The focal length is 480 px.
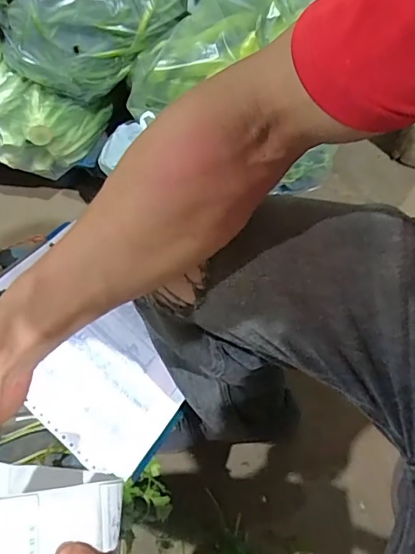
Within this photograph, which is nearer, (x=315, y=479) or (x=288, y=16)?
(x=288, y=16)

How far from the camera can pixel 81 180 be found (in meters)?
0.981

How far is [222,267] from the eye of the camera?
0.355 metres

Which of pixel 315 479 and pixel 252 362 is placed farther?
pixel 315 479

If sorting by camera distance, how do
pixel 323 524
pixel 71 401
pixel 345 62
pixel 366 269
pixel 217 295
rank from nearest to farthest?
1. pixel 345 62
2. pixel 217 295
3. pixel 366 269
4. pixel 71 401
5. pixel 323 524

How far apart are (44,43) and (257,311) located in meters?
0.526

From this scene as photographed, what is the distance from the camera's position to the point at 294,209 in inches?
15.83

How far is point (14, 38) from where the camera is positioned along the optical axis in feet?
2.157

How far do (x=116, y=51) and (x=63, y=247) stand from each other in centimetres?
46.5

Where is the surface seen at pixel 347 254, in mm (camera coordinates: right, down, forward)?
(111, -20, 397)

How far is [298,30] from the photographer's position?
283 millimetres

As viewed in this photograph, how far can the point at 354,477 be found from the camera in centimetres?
75.8

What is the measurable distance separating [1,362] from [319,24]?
28.3 cm

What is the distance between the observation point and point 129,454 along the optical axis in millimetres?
604

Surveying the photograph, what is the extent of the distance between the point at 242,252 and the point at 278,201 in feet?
0.221

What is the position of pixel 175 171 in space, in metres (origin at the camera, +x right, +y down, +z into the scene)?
(-0.020, -0.067, 0.297)

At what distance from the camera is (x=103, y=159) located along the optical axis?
795mm

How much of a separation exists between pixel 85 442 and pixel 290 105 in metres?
0.471

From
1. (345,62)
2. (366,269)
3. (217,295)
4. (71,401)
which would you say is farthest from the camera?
(71,401)

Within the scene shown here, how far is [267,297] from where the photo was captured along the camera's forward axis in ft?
1.217

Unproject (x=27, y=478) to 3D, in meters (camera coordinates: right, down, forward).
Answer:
(-0.165, 0.183, 0.446)

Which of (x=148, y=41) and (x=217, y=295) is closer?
(x=217, y=295)
